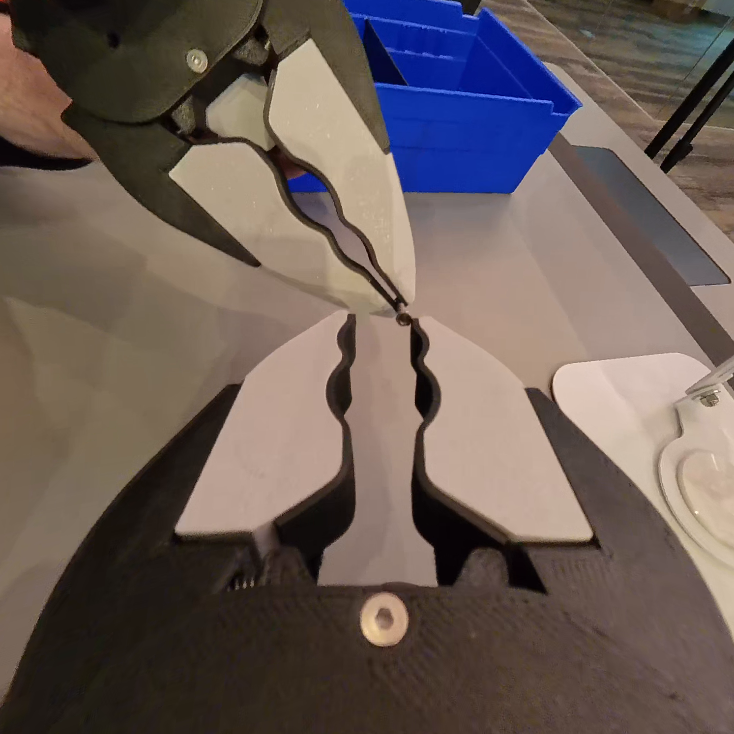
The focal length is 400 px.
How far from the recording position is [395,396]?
0.267 meters

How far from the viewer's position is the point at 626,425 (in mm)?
285

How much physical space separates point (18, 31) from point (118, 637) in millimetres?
159

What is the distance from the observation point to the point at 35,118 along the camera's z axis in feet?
0.592

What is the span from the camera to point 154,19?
110mm

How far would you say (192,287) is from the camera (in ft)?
0.917

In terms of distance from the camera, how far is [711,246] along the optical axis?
1.474ft

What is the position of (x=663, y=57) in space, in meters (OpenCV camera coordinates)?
(2.891, -3.025, 3.526)

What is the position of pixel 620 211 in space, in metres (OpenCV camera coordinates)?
(0.302, -0.187, 0.446)

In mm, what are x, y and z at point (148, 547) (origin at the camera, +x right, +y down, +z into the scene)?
(-34, 28, 65)

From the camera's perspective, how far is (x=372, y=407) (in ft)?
0.852

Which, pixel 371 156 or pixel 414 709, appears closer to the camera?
pixel 414 709

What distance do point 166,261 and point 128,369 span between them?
0.089m

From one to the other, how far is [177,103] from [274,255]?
53mm

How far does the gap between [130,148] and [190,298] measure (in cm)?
15.7

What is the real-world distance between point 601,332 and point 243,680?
0.368 m

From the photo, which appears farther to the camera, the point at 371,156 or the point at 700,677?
the point at 371,156

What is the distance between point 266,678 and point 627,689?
1.61 inches

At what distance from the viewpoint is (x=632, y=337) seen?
0.339m

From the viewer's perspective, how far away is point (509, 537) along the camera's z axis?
6.5 centimetres
